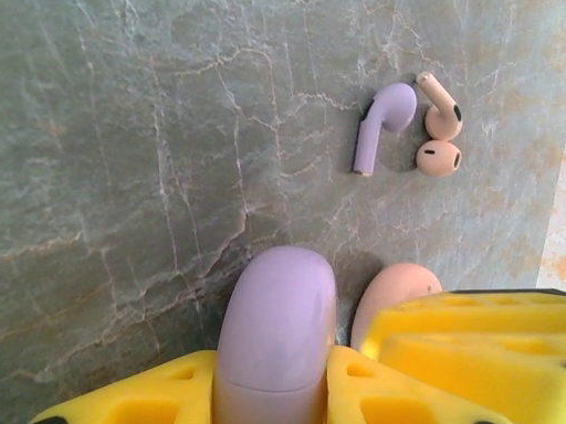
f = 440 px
Q: How far away does the peach case at (x=400, y=288) sit from the point where this was shot (cm)?
A: 15.5 cm.
Q: So how far is the purple earbud at (x=384, y=123) from the peach case at (x=400, y=288) (cm)?
A: 5.8 cm.
Q: If I'm looking through this camera, how far away is the purple earbud at (x=384, y=123) (cm)?
A: 14.1 cm.
Q: What's the 3D distance the spot at (x=163, y=94) to the purple charging case at (x=276, y=332) (cm)?
A: 4.9 cm.
Q: Which one is more in the foreground, the spot at (x=449, y=73) or the spot at (x=85, y=28)?
A: The spot at (x=85, y=28).
Q: Order the spot at (x=522, y=171) and the purple charging case at (x=276, y=332) by distance to the camera: which is closest?
A: The purple charging case at (x=276, y=332).
Q: What is the depth value of the spot at (x=359, y=178) (cm)?
A: 14.8 cm.
Q: Please identify which of the spot at (x=163, y=94) and the spot at (x=456, y=60) is nearest the camera.
A: The spot at (x=163, y=94).
